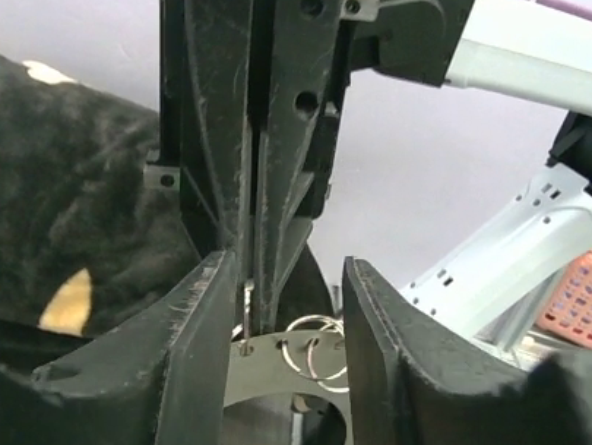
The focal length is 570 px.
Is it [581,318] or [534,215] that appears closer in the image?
[534,215]

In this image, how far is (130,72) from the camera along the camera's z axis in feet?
2.311

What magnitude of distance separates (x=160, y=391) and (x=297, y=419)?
0.526 metres

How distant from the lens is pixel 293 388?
176 mm

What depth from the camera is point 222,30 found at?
0.185m

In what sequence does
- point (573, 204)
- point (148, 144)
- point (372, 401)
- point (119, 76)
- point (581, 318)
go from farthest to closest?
1. point (581, 318)
2. point (119, 76)
3. point (148, 144)
4. point (573, 204)
5. point (372, 401)

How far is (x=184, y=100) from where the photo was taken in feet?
0.689

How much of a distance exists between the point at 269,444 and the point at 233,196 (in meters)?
0.403

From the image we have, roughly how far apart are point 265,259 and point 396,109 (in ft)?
1.856

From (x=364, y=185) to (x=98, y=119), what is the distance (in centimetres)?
37.2

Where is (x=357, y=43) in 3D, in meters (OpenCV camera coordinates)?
(0.030, -0.088, 0.278)

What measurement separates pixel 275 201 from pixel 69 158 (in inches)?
12.96

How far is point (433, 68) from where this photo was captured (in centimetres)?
30.8

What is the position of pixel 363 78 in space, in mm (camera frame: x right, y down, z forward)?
(82, -176, 694)

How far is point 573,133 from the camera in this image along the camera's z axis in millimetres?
421

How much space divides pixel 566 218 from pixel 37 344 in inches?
16.51

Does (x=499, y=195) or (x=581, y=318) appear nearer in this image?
(x=499, y=195)

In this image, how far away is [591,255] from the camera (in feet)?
2.685

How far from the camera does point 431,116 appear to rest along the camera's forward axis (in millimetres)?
710

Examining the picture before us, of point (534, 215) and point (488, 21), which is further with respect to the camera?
point (534, 215)

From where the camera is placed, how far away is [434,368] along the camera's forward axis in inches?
2.98

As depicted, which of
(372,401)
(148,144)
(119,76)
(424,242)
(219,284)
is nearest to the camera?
(372,401)

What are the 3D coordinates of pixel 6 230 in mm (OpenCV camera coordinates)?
(-216, 6, 426)
